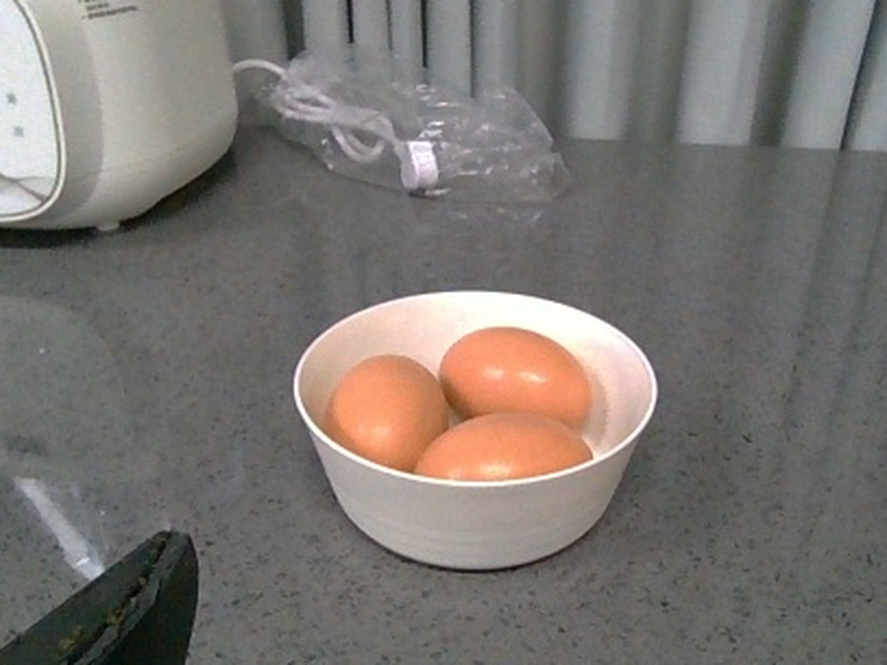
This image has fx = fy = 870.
Question: Ignoring left-right and up-down, how far ahead of the fingers along the gripper's axis is the top egg near (x=497, y=367)? Report lengths in cm. A rough figure will do. Answer in a sentence.
Answer: The remaining forward travel before the fingers are even with the top egg near (x=497, y=367) is 19 cm.

Question: How far is it, along the gripper's heading, from the fingertips to the white bowl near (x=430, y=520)? Report lengths in cm. A rough figure will do. Answer in a sentence.
Answer: The axial distance from the jaws to the white bowl is 12 cm.

Question: Tell me the sideways offset of the white bowl relative to the end effector. Report lengths in cm. A rough figure will do. Answer in a sentence.
Answer: The sideways correction needed to align the end effector with the white bowl is 2 cm left.

